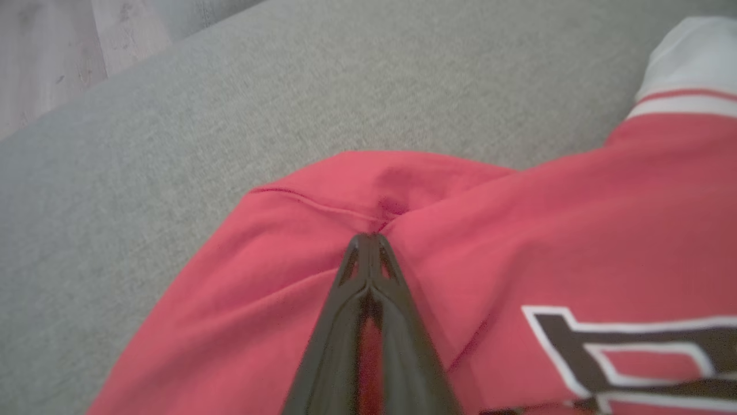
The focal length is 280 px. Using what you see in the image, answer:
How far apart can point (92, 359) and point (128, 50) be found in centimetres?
117.5

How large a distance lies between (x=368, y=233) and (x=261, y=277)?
0.041 meters

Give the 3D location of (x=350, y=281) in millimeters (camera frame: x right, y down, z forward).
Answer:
(-5, 17, 80)

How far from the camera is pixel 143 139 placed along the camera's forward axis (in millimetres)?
151

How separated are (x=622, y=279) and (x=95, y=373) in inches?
7.17

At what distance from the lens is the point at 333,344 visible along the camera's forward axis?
2.45 inches

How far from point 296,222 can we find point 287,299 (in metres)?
0.030

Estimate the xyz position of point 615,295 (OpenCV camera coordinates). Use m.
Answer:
(0.069, 0.021, 0.076)

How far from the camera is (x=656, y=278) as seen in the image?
0.243 feet

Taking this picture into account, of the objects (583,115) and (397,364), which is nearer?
(397,364)

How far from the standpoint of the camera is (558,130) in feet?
0.418

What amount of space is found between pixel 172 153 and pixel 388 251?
0.420ft

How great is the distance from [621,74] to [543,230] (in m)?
0.123

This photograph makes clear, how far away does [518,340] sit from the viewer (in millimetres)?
78

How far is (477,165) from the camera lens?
0.114 metres

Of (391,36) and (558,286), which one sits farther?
(391,36)

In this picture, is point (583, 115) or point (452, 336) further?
point (583, 115)

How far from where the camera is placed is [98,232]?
0.418 feet

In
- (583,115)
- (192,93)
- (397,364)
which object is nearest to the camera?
(397,364)

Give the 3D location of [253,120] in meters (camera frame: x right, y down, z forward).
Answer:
(-0.060, -0.052, 0.146)

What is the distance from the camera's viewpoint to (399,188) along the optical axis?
110 mm

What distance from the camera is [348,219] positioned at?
0.107 metres

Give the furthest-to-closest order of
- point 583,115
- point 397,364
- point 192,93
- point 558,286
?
point 192,93 > point 583,115 > point 558,286 > point 397,364
